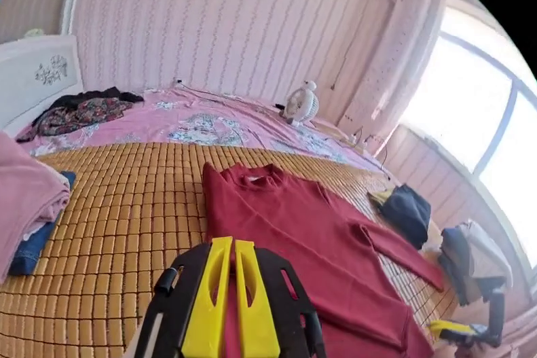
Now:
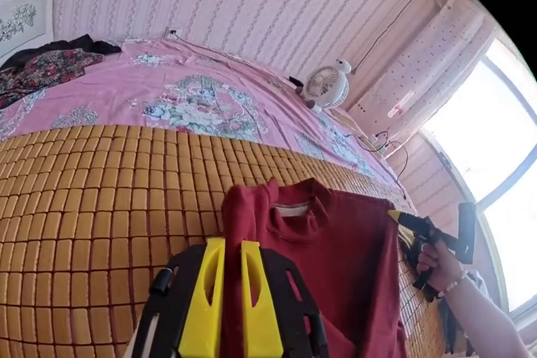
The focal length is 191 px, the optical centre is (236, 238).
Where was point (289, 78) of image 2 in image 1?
[275, 105]
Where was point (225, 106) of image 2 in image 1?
[219, 129]
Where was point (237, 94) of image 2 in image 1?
[229, 122]
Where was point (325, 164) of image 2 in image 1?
[295, 156]
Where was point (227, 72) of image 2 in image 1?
[222, 108]
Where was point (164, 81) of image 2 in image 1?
[178, 118]
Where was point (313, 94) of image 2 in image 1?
[292, 112]
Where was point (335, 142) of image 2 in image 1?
[310, 144]
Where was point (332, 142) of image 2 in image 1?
[307, 144]
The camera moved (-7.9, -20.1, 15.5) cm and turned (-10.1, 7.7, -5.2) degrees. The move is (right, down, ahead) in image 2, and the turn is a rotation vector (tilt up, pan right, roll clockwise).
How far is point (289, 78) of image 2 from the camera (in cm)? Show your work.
Same point in image 1: (275, 105)
Lens distortion: too large to triangulate
Depth ≈ 87.0 cm
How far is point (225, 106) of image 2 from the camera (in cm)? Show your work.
Same point in image 1: (219, 129)
Lens distortion: too large to triangulate
Depth ≈ 41.8 cm
